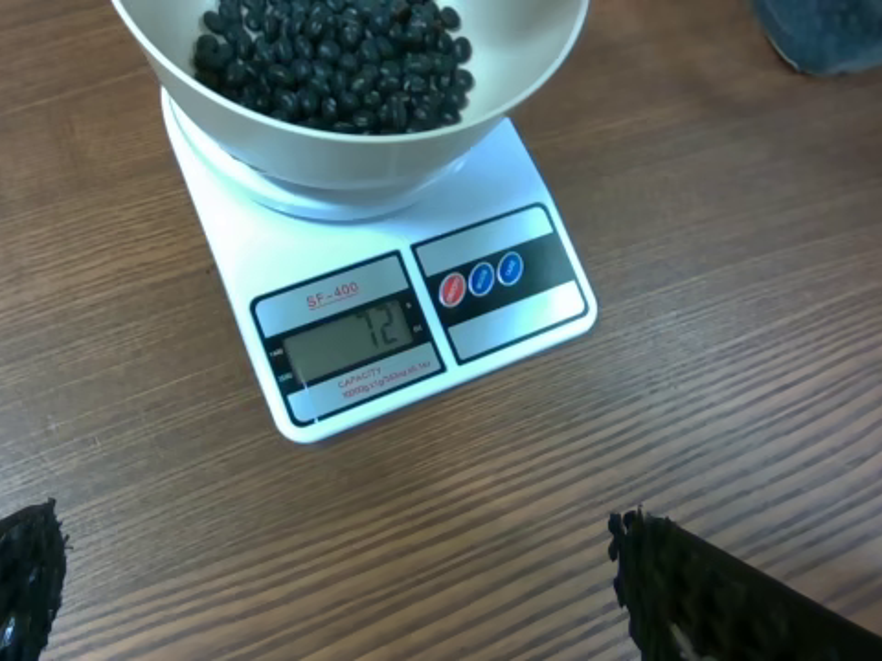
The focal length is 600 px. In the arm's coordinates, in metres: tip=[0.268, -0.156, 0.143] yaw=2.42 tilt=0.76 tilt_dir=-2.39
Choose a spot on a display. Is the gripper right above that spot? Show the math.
Display: at (366, 333)
Spot straight below the gripper: (315, 528)
Offset right in the picture ≈ 0.018 m
Offset up in the picture ≈ 0.077 m
Picture right, in the arm's axes = (cos(yaw), sin(yaw)) = (cos(2.42), sin(2.42)) = (-0.751, 0.661)
Picture up, in the arm's axes = (-sin(yaw), cos(yaw)) = (-0.661, -0.751)
Move = offset right × picture right + offset up × picture up = 0.018 × (-0.751, 0.661) + 0.077 × (-0.661, -0.751) = (-0.064, -0.046) m
Goal = tip + move = (0.268, -0.156) + (-0.064, -0.046) = (0.204, -0.202) m
Length of the move = √((-0.064)² + (-0.046)²) = 0.079 m
Lined up (within 0.02 m)? 0.079 ≥ 0.02, so no
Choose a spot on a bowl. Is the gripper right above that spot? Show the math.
Bowl: at (522, 30)
Spot straight below the gripper: (315, 528)
Offset right in the picture ≈ 0.074 m
Offset up in the picture ≈ 0.189 m
Picture right, in the arm's axes = (cos(yaw), sin(yaw)) = (cos(2.42), sin(2.42)) = (-0.751, 0.661)
Picture up, in the arm's axes = (-sin(yaw), cos(yaw)) = (-0.661, -0.751)
Move = offset right × picture right + offset up × picture up = 0.074 × (-0.751, 0.661) + 0.189 × (-0.661, -0.751) = (-0.181, -0.093) m
Goal = tip + move = (0.268, -0.156) + (-0.181, -0.093) = (0.087, -0.249) m
Length of the move = √((-0.181)² + (-0.093)²) = 0.203 m
Lined up (within 0.02 m)? 0.203 ≥ 0.02, so no
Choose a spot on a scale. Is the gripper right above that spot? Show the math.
Scale: at (392, 303)
Spot straight below the gripper: (315, 528)
Offset right in the picture ≈ 0.028 m
Offset up in the picture ≈ 0.090 m
Picture right, in the arm's axes = (cos(yaw), sin(yaw)) = (cos(2.42), sin(2.42)) = (-0.751, 0.661)
Picture up, in the arm's axes = (-sin(yaw), cos(yaw)) = (-0.661, -0.751)
Move = offset right × picture right + offset up × picture up = 0.028 × (-0.751, 0.661) + 0.090 × (-0.661, -0.751) = (-0.081, -0.049) m
Goal = tip + move = (0.268, -0.156) + (-0.081, -0.049) = (0.187, -0.205) m
Length of the move = √((-0.081)² + (-0.049)²) = 0.095 m
Lined up (within 0.02 m)? 0.095 ≥ 0.02, so no
